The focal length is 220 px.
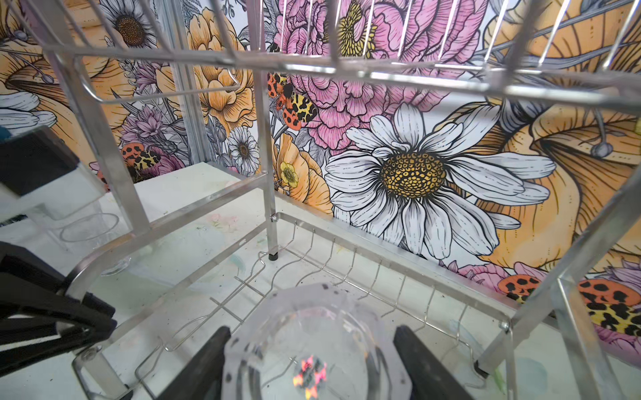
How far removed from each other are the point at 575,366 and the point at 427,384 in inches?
5.34

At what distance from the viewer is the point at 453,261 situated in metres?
0.402

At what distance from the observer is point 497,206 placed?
32.8 centimetres

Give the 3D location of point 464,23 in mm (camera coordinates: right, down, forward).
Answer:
(183, -216, 274)

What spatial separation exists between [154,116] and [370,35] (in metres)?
0.583

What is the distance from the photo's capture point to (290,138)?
0.507m

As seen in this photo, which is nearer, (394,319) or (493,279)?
(394,319)

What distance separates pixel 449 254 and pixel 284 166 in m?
0.392

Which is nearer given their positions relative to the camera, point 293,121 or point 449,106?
point 449,106

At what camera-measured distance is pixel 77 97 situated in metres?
0.145

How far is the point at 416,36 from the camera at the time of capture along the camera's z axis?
1.004ft

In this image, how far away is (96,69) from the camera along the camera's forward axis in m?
0.491

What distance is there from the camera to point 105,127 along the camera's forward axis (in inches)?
6.31

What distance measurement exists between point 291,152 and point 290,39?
7.91 inches

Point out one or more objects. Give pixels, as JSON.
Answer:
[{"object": "glass", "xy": [312, 308]}]

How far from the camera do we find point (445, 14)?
0.922 ft

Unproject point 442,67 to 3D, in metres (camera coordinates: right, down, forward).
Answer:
(0.167, -0.177, 0.293)

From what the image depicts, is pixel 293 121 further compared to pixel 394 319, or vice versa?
pixel 293 121
